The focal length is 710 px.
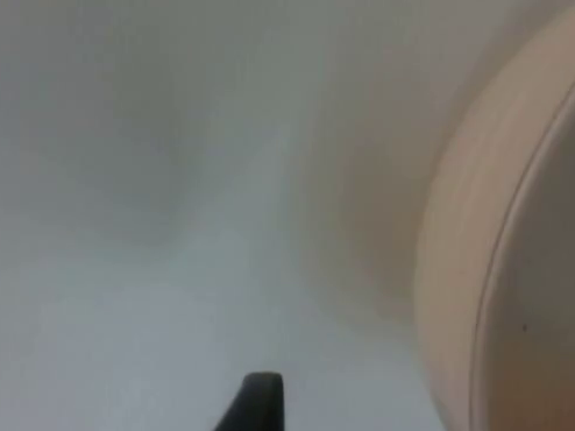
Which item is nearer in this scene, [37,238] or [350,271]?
[37,238]

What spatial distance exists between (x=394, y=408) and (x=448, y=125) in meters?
0.080

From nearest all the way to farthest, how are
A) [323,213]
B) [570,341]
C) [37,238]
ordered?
[37,238] → [323,213] → [570,341]

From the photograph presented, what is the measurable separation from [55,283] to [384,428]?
0.323 ft

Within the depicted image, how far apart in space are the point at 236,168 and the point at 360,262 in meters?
0.042

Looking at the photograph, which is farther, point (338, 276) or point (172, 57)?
point (338, 276)

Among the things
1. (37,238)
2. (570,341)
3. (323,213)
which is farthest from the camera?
(570,341)

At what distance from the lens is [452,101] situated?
182 mm

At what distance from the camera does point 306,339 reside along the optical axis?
0.185 metres

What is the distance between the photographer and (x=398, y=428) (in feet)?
0.660

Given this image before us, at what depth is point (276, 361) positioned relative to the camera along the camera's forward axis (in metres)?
0.184

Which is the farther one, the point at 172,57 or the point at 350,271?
the point at 350,271

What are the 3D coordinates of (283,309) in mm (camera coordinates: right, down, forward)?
(-1, 24, 181)

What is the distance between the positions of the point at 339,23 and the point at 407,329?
83 mm

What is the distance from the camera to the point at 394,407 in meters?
0.199

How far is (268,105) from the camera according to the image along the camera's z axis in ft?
0.548

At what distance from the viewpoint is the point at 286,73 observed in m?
0.167

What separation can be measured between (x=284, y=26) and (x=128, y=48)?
1.39 inches

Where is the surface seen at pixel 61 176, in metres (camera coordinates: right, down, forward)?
(-0.049, -0.008, 0.156)

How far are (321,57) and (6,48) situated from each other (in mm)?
68

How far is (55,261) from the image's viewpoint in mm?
160

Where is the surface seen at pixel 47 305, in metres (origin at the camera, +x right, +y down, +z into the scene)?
(-0.054, 0.020, 0.162)

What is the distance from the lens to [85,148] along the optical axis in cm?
15.6
